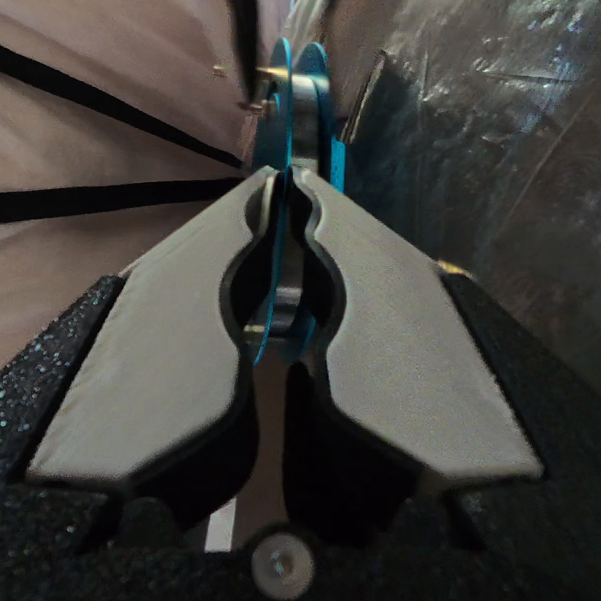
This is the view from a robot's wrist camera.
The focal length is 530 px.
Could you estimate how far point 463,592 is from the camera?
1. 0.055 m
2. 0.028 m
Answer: 1.
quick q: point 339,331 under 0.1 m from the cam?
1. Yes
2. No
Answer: 1.
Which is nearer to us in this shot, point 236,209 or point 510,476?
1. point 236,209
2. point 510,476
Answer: 2.
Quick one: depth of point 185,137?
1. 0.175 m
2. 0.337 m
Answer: 2.
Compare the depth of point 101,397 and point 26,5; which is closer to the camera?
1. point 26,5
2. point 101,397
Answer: 2.
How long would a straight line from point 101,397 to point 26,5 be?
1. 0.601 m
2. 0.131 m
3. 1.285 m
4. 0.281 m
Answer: 4.
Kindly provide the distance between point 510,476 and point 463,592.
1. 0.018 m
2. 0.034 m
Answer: 1.
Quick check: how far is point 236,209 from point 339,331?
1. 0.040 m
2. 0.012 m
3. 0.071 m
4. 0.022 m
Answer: 1.
